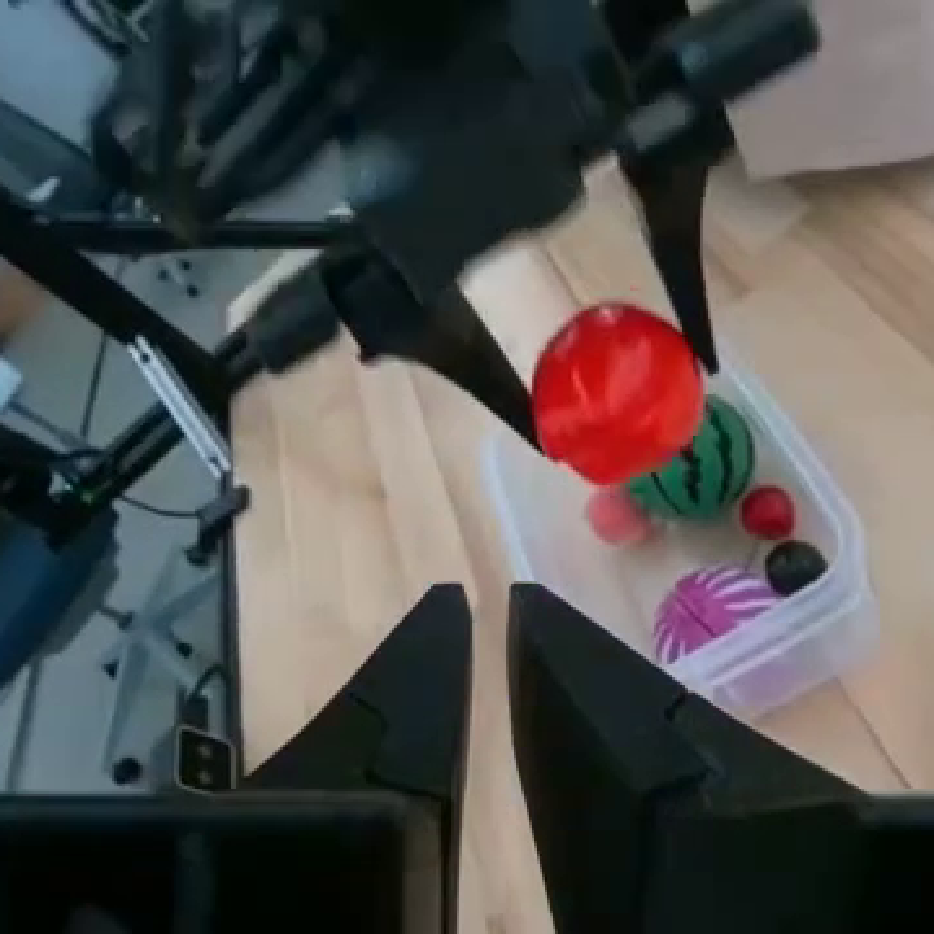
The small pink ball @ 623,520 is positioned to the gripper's right.
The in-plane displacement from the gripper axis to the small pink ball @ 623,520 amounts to 89 mm right and 112 mm down.
